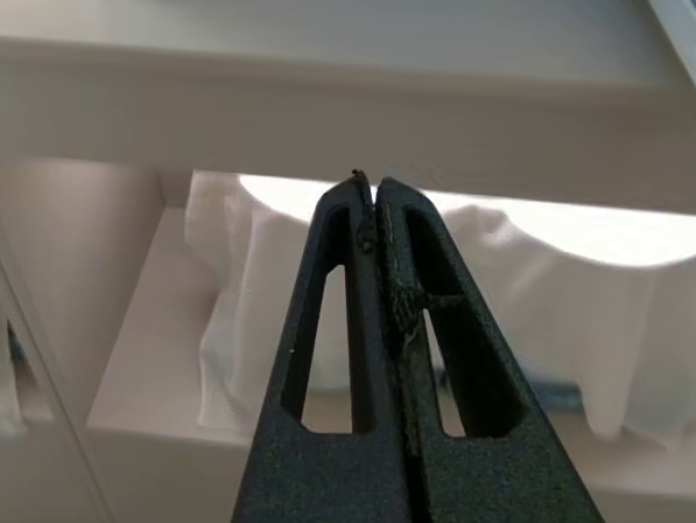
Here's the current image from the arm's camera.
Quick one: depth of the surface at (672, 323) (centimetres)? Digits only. 71.2
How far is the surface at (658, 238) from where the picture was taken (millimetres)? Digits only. 685
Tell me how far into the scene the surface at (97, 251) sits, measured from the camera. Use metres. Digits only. 0.796
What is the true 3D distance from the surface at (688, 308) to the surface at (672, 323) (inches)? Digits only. 0.8
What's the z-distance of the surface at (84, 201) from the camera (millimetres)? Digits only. 745
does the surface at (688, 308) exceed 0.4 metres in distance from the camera yes
